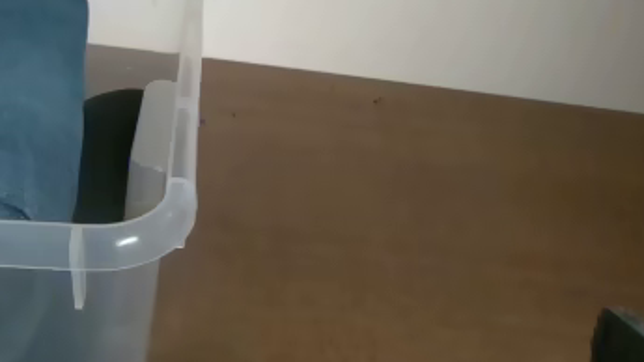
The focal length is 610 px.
### between pixel (542, 247) and pixel (247, 282) which is further from camera
Pixel (542, 247).

### Where along the depth axis is pixel (292, 83), counting from the camera, in cm?
~59.5 cm.

### Looking at this photo, what's the depth of pixel (555, 135), in cm?
~59.6 cm.

